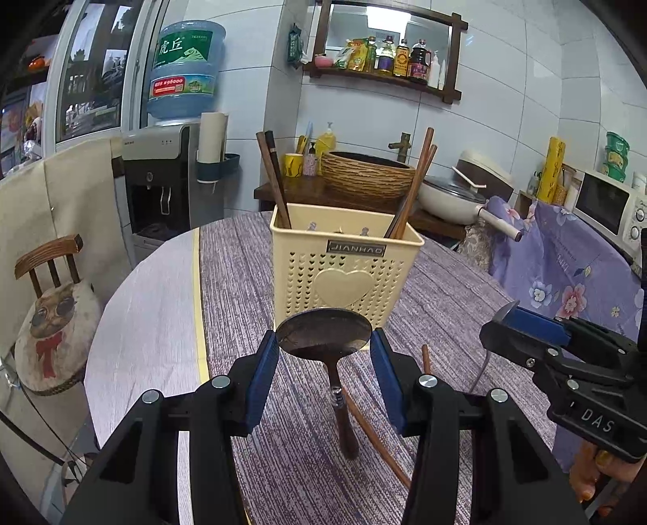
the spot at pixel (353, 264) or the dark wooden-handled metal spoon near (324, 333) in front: the dark wooden-handled metal spoon near (324, 333)
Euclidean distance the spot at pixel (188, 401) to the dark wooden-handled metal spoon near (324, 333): 0.066 meters
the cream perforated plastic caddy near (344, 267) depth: 0.222 meters
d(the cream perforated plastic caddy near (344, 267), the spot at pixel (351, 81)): 1.162 meters
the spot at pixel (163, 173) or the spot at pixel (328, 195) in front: the spot at pixel (163, 173)
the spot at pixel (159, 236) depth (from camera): 0.776 meters
